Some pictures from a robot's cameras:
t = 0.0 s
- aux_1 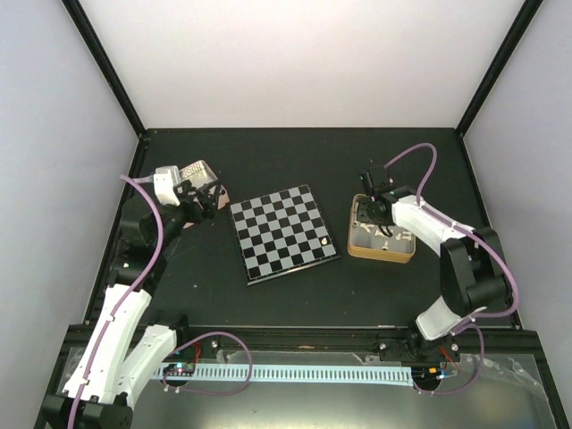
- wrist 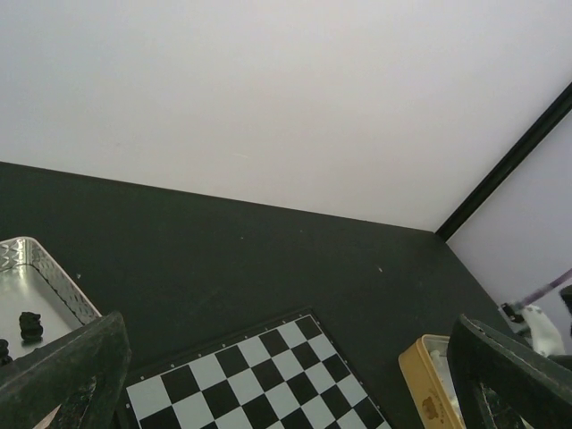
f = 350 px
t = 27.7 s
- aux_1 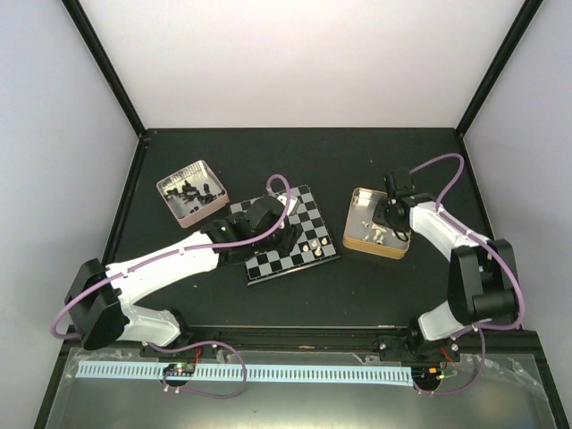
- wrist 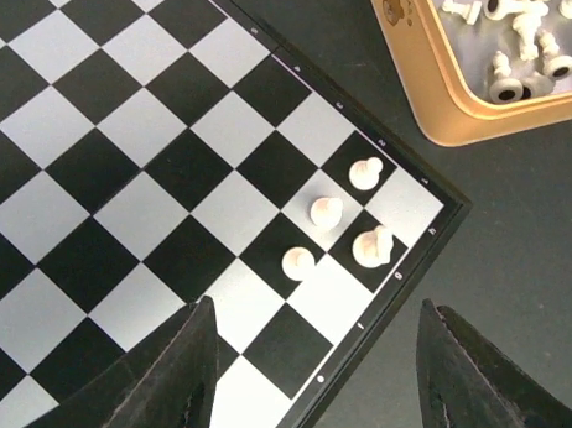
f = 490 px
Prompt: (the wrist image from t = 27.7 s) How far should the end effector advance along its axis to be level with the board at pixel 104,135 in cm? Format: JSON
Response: {"answer_cm": 14.9}

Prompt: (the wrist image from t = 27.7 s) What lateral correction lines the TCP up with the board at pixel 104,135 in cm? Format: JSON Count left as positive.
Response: {"left_cm": 10.8}

